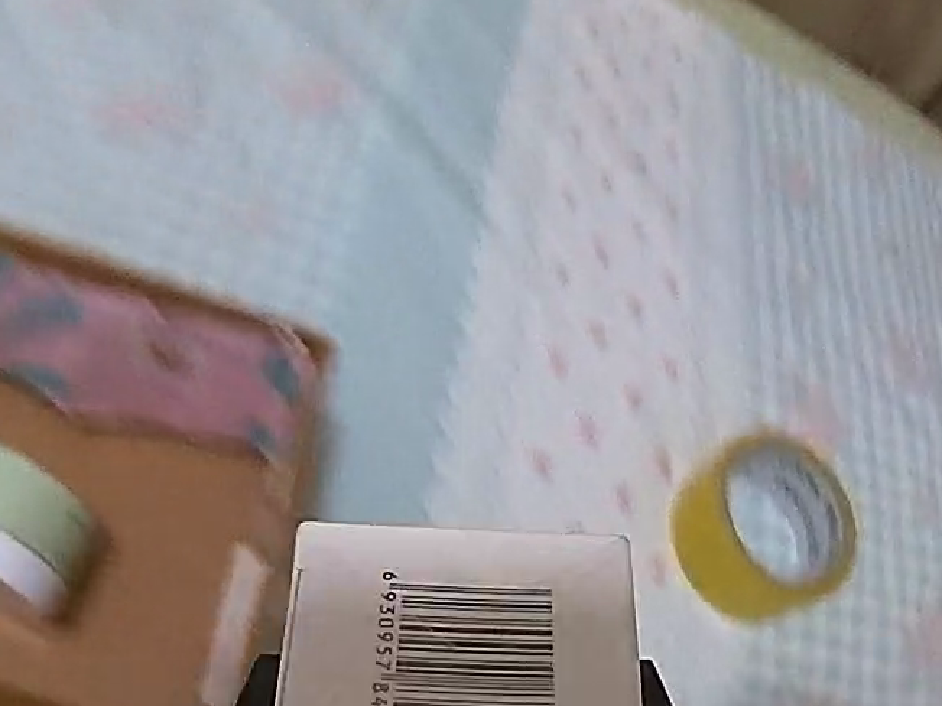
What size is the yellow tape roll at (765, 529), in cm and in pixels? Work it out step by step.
Actual span: about 8.1 cm
Opposite edges: (722, 448), (801, 606)
Span in pixels = sqrt((801 - 722)^2 + (606 - 448)^2) = 177 px
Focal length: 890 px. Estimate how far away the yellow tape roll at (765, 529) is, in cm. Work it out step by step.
Depth = focal length * actual span / span in pixels = 890 * 8.1 / 177 = 40.7 cm
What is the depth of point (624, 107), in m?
0.52
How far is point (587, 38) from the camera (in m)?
0.54
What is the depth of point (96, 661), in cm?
28.9
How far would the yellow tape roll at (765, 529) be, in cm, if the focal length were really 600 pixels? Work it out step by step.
Depth = focal length * actual span / span in pixels = 600 * 8.1 / 177 = 27.5 cm
